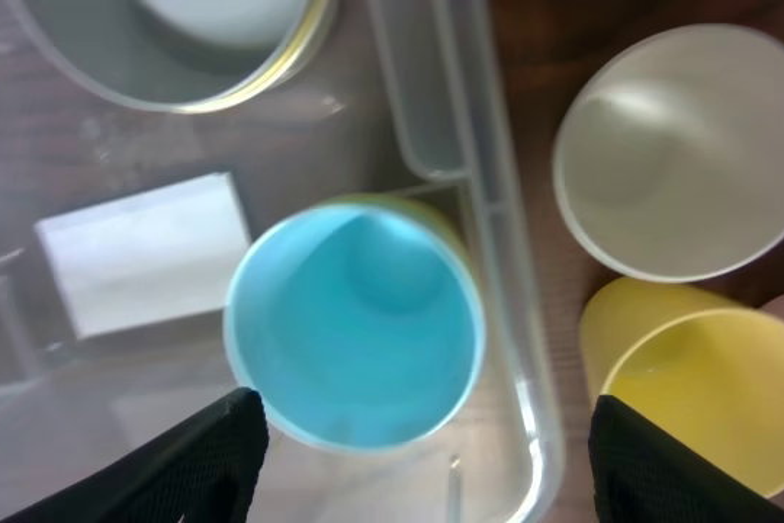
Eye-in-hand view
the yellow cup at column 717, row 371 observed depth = 0.212 m
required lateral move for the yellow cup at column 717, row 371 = right
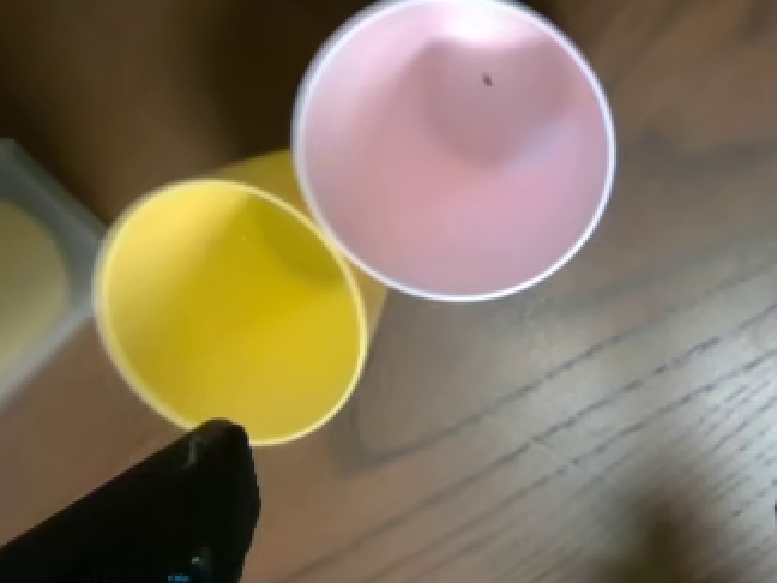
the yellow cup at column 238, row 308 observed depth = 0.256 m
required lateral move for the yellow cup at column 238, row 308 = left
